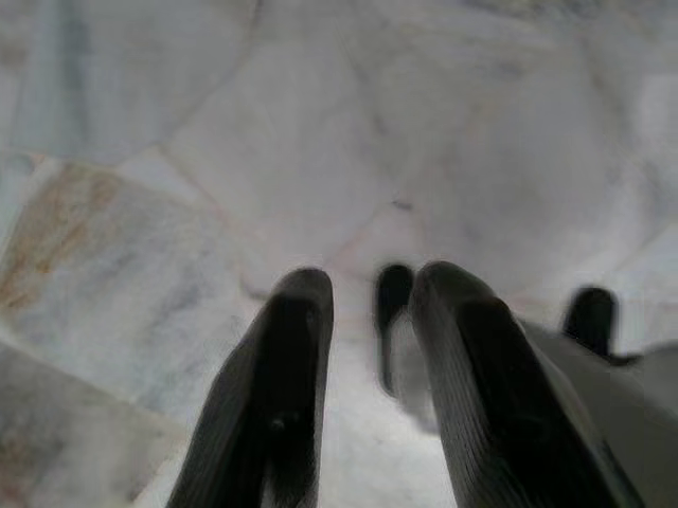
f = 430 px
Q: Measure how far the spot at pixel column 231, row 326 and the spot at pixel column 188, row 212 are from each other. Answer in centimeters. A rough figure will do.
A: 19 cm
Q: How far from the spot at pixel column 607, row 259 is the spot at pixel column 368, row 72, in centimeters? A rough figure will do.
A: 46 cm
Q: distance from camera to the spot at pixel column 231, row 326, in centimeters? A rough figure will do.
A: 67 cm
